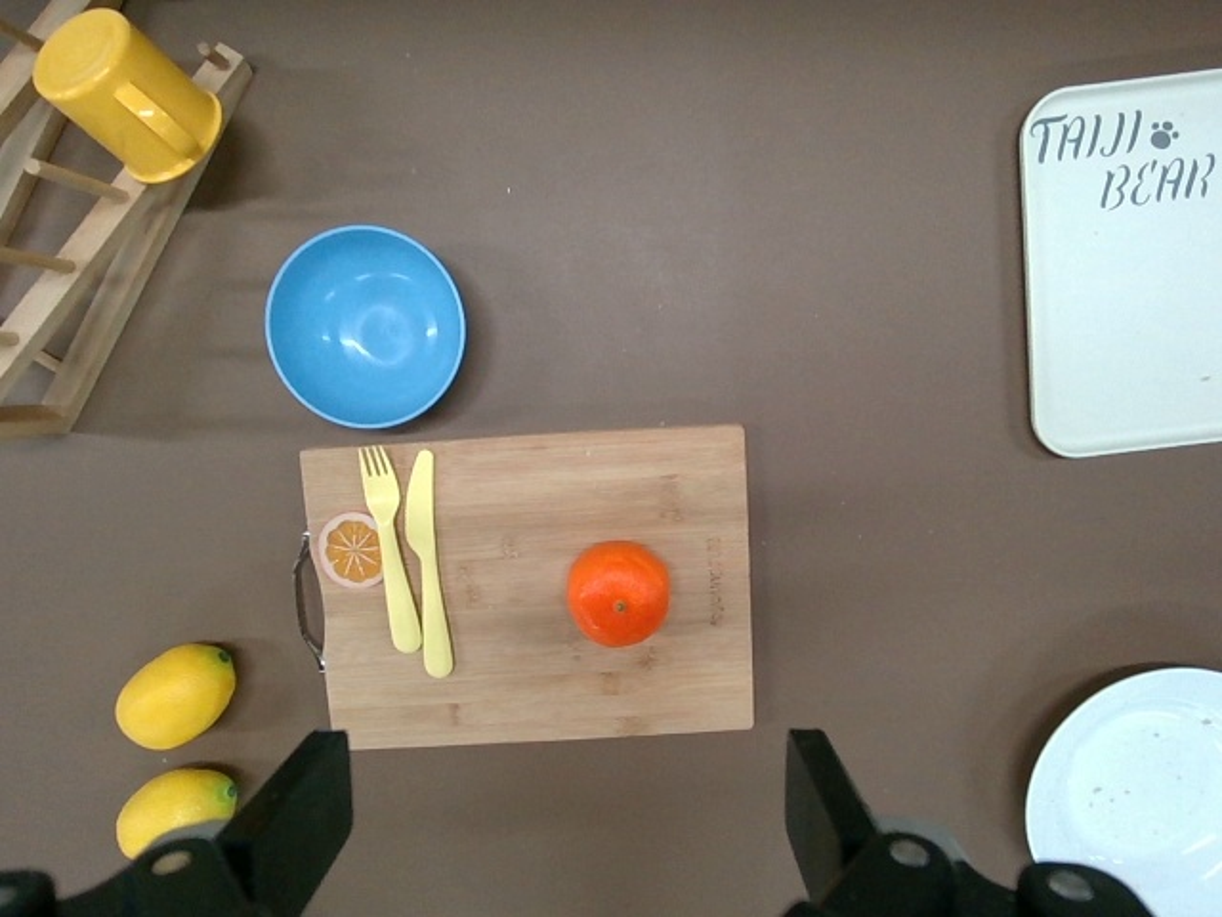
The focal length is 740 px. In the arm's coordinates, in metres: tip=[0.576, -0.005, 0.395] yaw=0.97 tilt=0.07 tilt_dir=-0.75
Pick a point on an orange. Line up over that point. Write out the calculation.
Orange: pixel (617, 577)
Where the gripper would land: (608, 468)
Error right in the picture ≈ 0.006 m
Error up in the picture ≈ -0.066 m
Picture right, in the arm's axes = (cos(yaw), sin(yaw)) = (cos(0.97), sin(0.97)) = (0.565, 0.825)
Picture up, in the arm's axes = (-sin(yaw), cos(yaw)) = (-0.825, 0.565)
Move = error right * picture right + error up * picture up = 0.006 * (0.565, 0.825) + (-0.066) * (-0.825, 0.565) = (0.058, -0.032) m
New position = tip + move = (0.576, -0.005) + (0.058, -0.032) = (0.634, -0.037) m
Length of the move = sqrt(0.058^2 + (-0.032)^2) = 0.066 m
Already lined up (within 0.02 m)? 0.066 >= 0.02, so no
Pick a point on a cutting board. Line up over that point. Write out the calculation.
Cutting board: pixel (524, 501)
Where the gripper would land: (608, 468)
Error right in the picture ≈ -0.063 m
Error up in the picture ≈ -0.024 m
Picture right, in the arm's axes = (cos(yaw), sin(yaw)) = (cos(0.97), sin(0.97)) = (0.565, 0.825)
Picture up, in the arm's axes = (-sin(yaw), cos(yaw)) = (-0.825, 0.565)
Move = error right * picture right + error up * picture up = -0.063 * (0.565, 0.825) + (-0.024) * (-0.825, 0.565) = (-0.016, -0.066) m
New position = tip + move = (0.576, -0.005) + (-0.016, -0.066) = (0.560, -0.071) m
Length of the move = sqrt((-0.016)^2 + (-0.066)^2) = 0.068 m
Already lined up (within 0.02 m)? 0.068 >= 0.02, so no
